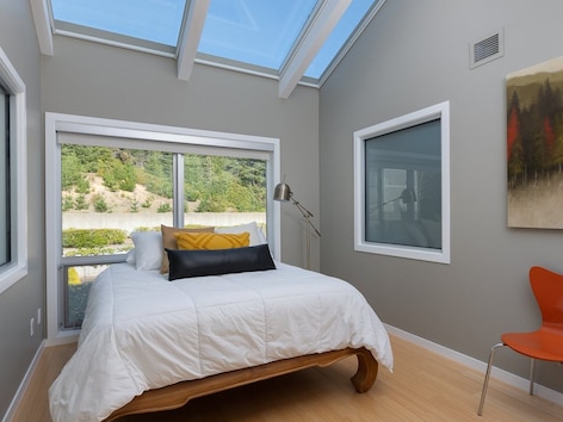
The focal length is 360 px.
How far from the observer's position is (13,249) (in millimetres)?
2535

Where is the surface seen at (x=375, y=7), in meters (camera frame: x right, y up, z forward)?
(0.93, 2.00, 3.47)

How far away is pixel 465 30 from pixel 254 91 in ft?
7.53

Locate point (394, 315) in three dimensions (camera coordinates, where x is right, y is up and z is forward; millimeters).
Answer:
(1077, -991, 3277)

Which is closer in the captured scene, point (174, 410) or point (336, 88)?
point (174, 410)

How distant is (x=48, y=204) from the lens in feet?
10.7

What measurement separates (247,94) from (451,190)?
2498 mm

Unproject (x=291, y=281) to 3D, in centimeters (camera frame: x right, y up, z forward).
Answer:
(7, -45, 224)

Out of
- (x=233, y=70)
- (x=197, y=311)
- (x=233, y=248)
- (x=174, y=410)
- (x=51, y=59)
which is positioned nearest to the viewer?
(x=197, y=311)

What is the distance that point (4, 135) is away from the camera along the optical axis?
95.7 inches

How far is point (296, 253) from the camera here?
4.34 metres

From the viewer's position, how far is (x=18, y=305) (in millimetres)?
2425

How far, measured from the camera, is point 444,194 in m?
2.77

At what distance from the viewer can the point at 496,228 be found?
2383 mm

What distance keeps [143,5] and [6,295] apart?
8.32 ft

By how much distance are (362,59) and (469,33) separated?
129 centimetres

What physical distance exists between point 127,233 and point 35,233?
810mm

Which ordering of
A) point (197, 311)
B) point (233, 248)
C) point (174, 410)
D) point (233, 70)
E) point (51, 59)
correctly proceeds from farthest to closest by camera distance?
point (233, 70), point (51, 59), point (233, 248), point (174, 410), point (197, 311)

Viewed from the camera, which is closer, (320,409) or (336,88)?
(320,409)

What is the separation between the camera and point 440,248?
2.89 m

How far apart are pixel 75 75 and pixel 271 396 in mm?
3218

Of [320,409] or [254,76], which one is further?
[254,76]

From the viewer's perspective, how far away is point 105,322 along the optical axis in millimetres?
1648
